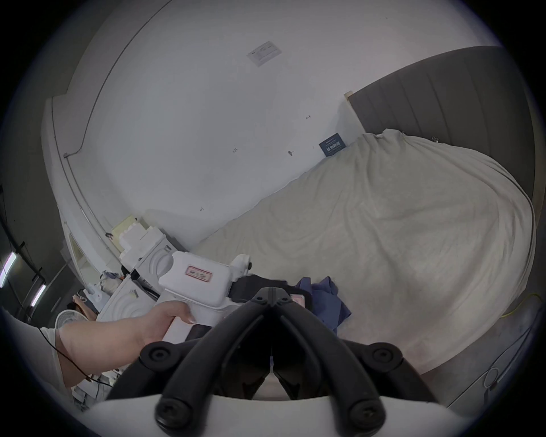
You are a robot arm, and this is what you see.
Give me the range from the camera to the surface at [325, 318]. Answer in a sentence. The surface at [325, 318] lies at roughly 232 millimeters from the camera.
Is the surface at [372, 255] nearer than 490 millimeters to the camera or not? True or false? true
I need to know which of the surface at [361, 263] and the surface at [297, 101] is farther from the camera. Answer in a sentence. As for the surface at [361, 263] and the surface at [297, 101], the farther away is the surface at [297, 101].
